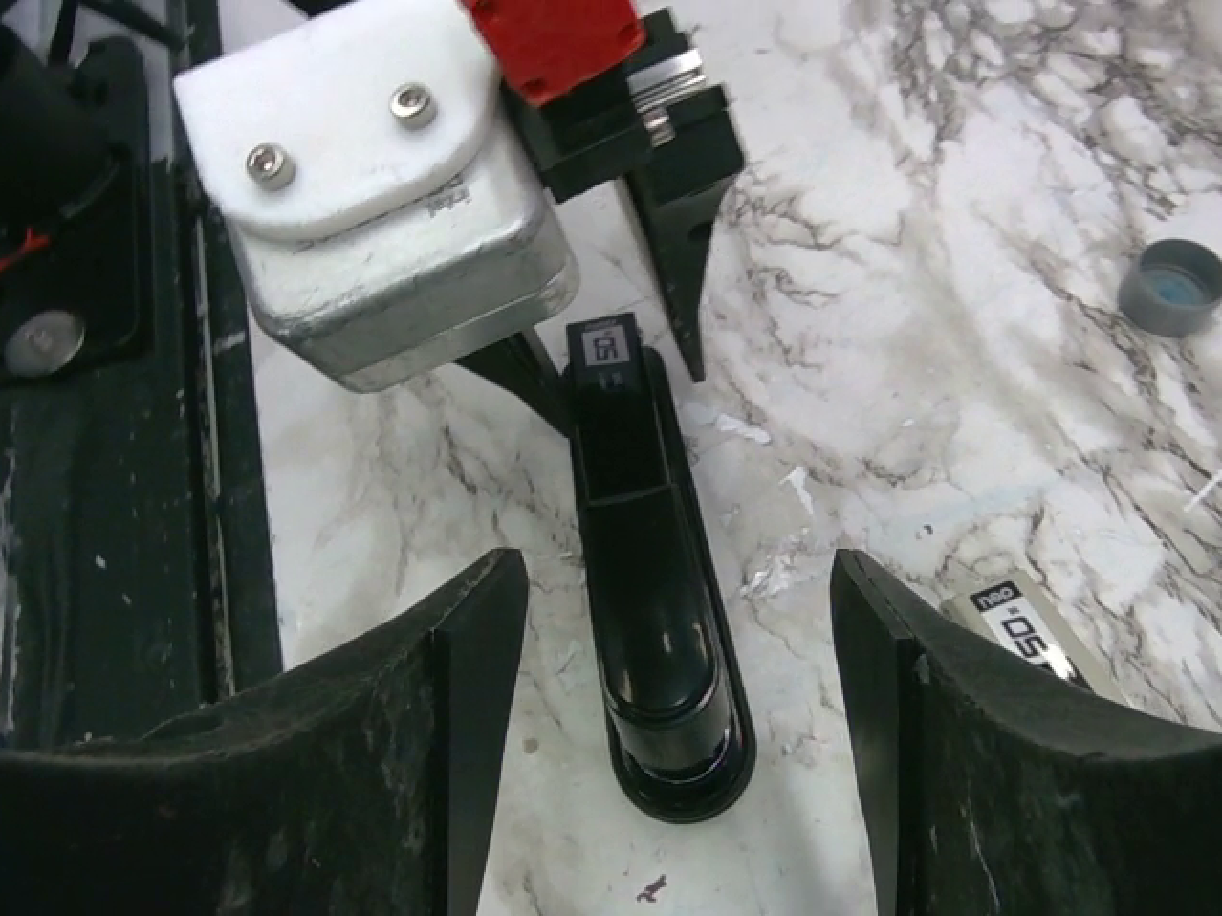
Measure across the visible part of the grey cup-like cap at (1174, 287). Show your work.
Real span ≈ 3.7 cm
Edges: (1147, 330), (1202, 245)
Span in pixels = sqrt((1202 - 1147)^2 + (330 - 245)^2) = 101 px
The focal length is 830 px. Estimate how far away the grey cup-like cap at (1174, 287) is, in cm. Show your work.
Distance from the camera = focal length * real span / span in pixels = 830 * 3.7 / 101 = 30.4 cm
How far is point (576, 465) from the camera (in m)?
0.240
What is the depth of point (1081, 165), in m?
0.334
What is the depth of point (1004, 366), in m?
0.293
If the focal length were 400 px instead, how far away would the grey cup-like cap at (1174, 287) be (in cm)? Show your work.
Distance from the camera = focal length * real span / span in pixels = 400 * 3.7 / 101 = 14.7 cm
